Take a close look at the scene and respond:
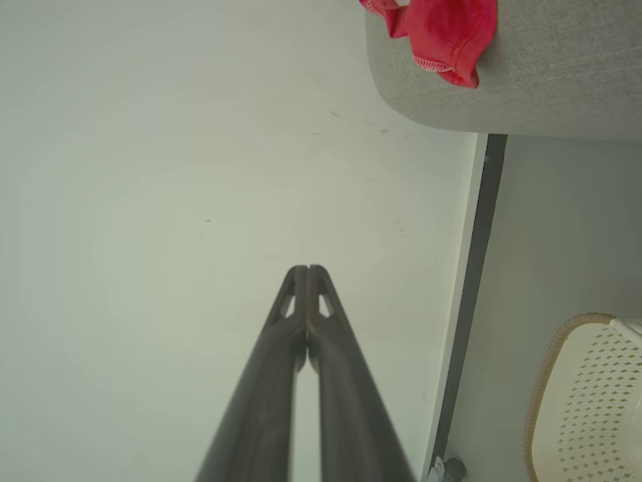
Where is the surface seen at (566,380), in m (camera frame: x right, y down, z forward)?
(0.322, 0.183, 0.414)

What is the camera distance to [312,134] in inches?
23.83

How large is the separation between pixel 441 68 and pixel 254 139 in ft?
1.408

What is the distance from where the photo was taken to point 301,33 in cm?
54.6

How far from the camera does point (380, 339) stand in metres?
0.810

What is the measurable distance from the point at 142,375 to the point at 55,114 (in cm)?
54.6

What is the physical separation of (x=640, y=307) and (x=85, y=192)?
887mm

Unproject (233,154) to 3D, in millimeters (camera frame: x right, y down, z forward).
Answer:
(-158, -152, 596)

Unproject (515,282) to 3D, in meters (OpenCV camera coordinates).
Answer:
(0.406, 0.086, 0.683)

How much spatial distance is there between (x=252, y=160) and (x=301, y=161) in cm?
8.9

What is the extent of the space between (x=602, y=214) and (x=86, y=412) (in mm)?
1110

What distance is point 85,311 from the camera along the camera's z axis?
0.645 metres

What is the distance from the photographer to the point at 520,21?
6.95 inches

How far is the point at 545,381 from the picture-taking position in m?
0.416

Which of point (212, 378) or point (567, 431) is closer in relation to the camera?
point (567, 431)

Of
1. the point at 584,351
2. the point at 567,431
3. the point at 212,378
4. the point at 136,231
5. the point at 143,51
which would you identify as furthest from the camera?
the point at 212,378

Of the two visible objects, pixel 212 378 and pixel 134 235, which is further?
pixel 212 378

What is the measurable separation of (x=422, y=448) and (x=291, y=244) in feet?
2.775

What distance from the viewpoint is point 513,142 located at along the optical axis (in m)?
0.658

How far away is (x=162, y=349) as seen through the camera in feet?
2.332

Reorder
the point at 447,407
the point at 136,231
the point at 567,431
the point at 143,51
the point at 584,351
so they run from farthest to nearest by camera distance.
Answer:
the point at 447,407 → the point at 136,231 → the point at 143,51 → the point at 567,431 → the point at 584,351

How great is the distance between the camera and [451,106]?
0.996ft

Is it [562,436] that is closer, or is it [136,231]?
[562,436]
